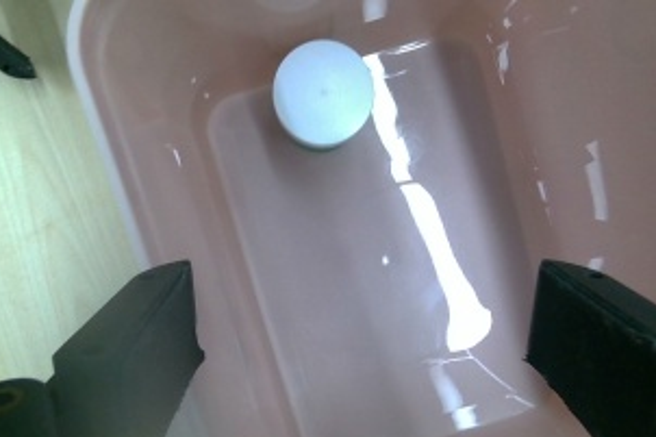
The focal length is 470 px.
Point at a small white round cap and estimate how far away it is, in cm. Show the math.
Pixel: (324, 92)
Opposite edges: (285, 130), (360, 55)
Size in the image = √((360 − 285)² + (130 − 55)²) = 106 px
True size ≈ 4.1 cm
Distance from the camera = focal length × true size / size in the image = 470 × 4.1 / 106 = 18.2 cm
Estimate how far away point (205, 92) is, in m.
0.229
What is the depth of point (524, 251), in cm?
24.6
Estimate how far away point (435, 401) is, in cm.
25.6
